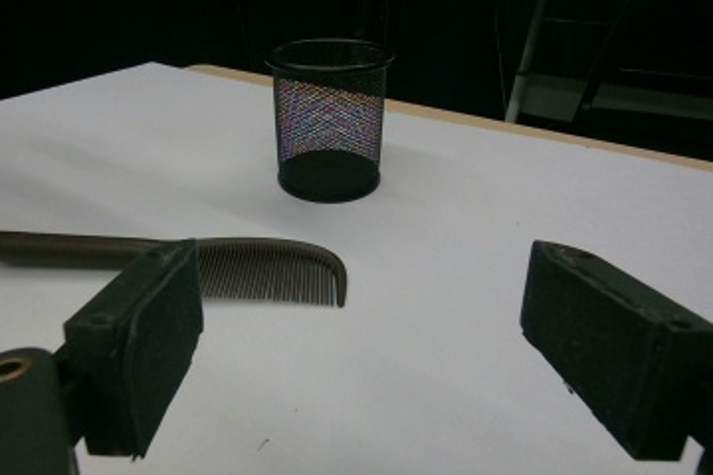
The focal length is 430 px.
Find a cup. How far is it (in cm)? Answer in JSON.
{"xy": [329, 72], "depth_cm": 26.1}
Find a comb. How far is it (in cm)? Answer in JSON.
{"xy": [274, 270], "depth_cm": 25.4}
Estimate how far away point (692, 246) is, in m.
0.277
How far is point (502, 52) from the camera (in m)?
1.616
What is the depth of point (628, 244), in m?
0.279
